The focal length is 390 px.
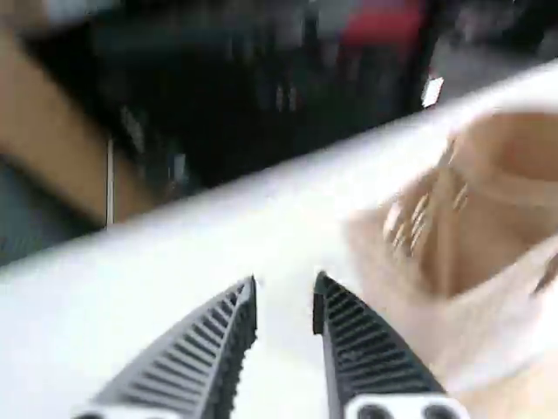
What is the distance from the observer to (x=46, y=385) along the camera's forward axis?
1.218 feet

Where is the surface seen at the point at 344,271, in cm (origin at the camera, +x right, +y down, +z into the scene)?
(6.4, 5.9, 38.3)

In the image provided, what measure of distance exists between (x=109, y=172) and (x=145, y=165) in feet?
1.07

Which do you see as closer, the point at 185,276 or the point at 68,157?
the point at 185,276

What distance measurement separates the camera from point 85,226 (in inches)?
42.55

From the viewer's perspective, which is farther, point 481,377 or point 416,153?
point 416,153

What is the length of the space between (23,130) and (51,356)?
783 millimetres

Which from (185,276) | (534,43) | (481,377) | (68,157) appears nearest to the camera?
(481,377)

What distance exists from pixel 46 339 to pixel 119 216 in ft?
2.75

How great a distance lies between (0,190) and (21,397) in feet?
2.35

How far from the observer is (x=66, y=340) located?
402 millimetres

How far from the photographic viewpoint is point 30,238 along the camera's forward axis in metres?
0.96

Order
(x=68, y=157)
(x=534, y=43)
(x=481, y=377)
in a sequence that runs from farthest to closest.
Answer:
(x=534, y=43) > (x=68, y=157) > (x=481, y=377)

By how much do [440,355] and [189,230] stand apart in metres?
0.30

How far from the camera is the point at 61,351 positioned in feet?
1.29

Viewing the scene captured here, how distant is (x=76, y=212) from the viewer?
1053 millimetres

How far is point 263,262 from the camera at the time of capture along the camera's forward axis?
41.3 cm

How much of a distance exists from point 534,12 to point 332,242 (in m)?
2.00

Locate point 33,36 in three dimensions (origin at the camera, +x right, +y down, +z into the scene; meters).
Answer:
(-0.810, -0.577, 1.298)

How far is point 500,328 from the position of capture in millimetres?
316

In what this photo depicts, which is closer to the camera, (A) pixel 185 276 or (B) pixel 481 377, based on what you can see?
(B) pixel 481 377

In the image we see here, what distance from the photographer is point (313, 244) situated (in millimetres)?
414

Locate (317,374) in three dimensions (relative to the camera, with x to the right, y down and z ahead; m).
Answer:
(0.032, 0.133, 0.324)
